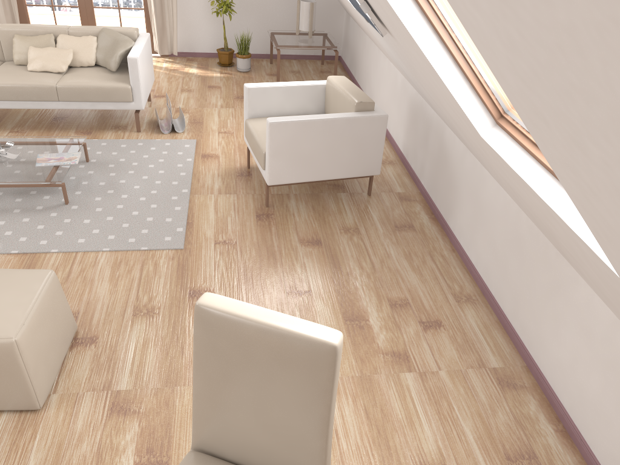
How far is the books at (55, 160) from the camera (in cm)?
364.6
